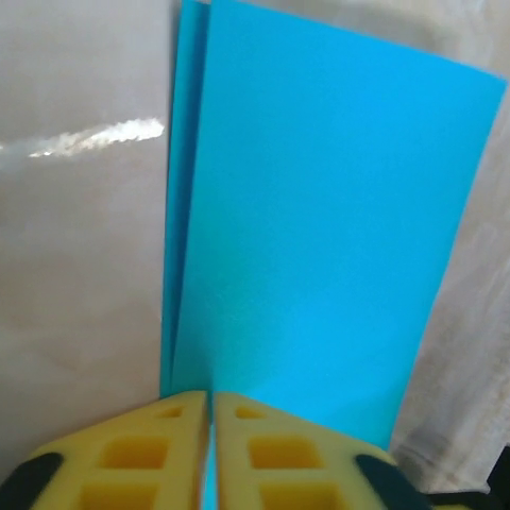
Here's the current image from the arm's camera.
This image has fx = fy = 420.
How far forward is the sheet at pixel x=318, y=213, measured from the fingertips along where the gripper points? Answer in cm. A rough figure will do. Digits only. 2
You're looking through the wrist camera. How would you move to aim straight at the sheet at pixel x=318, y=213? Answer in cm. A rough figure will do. 3 to the right and 4 up
